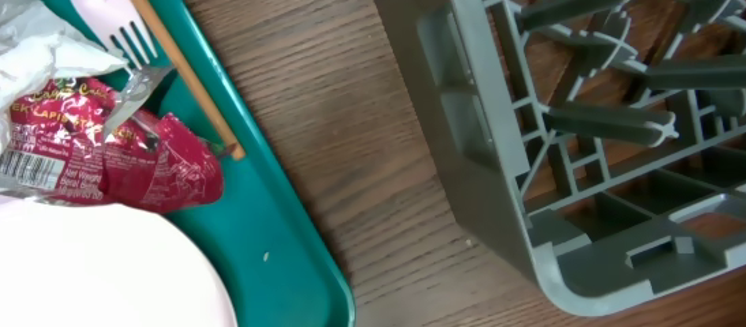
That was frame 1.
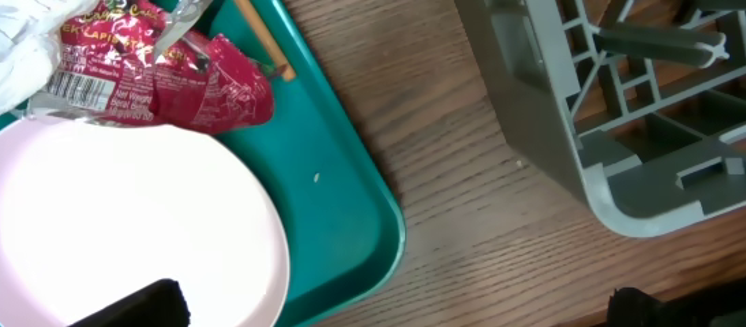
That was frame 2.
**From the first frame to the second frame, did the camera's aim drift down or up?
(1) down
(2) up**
(1) down

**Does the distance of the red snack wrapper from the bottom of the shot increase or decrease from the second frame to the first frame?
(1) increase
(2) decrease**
(2) decrease

